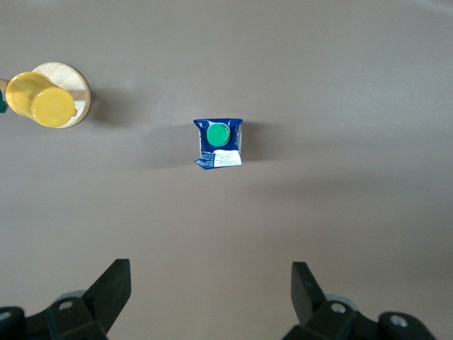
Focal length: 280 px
Suppose the picture is reflected across a vertical line. Would the round green cap at pixel (219, 142) then sit to the left or right of the yellow cup?
Left
Which side of the frame should the arm head for if it wants to touch the yellow cup: left or right?
Left
